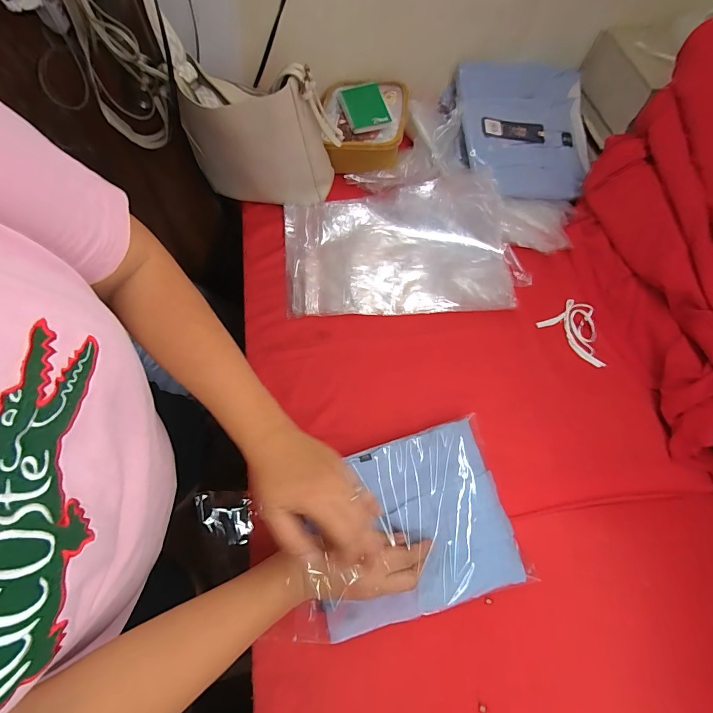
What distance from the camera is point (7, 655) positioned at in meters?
0.183

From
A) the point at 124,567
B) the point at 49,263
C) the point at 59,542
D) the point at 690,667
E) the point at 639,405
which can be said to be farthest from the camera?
the point at 639,405

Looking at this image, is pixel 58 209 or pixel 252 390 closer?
pixel 58 209

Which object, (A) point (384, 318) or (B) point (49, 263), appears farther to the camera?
(A) point (384, 318)

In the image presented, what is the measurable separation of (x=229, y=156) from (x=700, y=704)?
966 mm

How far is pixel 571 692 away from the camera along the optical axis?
43.6cm

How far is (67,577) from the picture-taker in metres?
0.214

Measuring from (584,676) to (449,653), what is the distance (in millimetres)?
180

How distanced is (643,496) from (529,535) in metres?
0.175

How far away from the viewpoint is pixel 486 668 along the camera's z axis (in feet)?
1.407

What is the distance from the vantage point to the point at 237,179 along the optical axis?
2.099 feet

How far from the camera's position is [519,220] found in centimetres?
64.4

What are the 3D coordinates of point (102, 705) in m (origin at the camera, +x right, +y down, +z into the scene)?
(-0.189, 0.259, 0.268)

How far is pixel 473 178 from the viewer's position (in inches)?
25.50

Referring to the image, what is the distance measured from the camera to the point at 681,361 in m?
0.526

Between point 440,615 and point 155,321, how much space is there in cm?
46.3

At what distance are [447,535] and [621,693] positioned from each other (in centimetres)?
28.1

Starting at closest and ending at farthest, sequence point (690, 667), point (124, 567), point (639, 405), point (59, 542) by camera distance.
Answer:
1. point (59, 542)
2. point (124, 567)
3. point (690, 667)
4. point (639, 405)

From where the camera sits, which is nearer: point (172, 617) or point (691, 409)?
point (172, 617)

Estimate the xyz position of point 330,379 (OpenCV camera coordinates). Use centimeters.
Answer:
(-4.1, 3.6, 57.4)

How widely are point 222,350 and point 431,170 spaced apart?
574 millimetres

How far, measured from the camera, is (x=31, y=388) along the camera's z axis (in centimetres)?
21.0

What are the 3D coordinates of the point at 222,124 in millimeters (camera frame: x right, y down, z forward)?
(-198, -342, 532)
